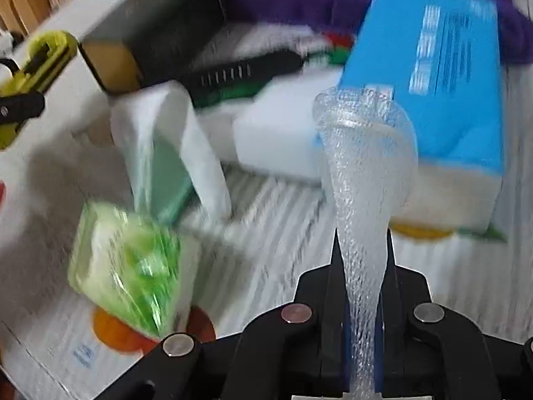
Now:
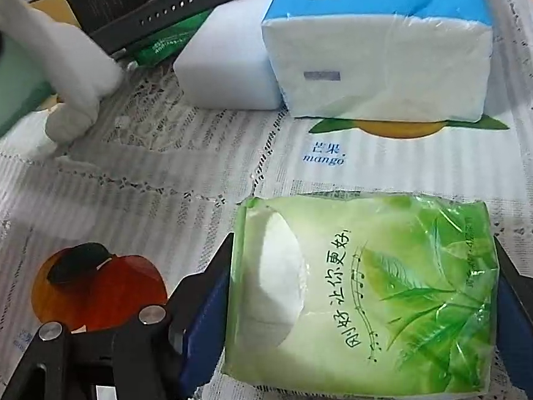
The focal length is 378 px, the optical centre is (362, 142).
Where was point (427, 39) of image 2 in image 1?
[447, 178]
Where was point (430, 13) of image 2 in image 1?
[452, 158]
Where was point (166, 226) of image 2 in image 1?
[218, 284]
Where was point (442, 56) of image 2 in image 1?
[458, 190]
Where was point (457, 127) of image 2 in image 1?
[464, 237]
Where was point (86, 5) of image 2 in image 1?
[148, 54]
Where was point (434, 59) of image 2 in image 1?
[451, 191]
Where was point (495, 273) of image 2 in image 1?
hidden
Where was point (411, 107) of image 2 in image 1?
[428, 217]
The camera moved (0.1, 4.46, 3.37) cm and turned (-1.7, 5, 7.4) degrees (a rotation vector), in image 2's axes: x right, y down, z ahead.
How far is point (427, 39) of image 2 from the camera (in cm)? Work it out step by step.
Match in image 1: (447, 178)
Lens distortion: small
Without the rotation = (447, 178) rotated by (1.7, -5, -7.4) degrees = (416, 157)
Parallax in y = 157 - 39 = 118 px
Pixels from centre = 157 - 142 = 15 px
Depth = (focal length * move down - pixels from centre * move ahead) / parallax = (378 * 4.46 - 15 * 3.37) / 118 = (1685.88 - 50.55) / 118 = 1635.33 / 118 = 13.9 cm
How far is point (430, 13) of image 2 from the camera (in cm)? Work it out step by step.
Match in image 1: (452, 158)
Lens distortion: too large to triangulate
Depth ≈ 12.9 cm
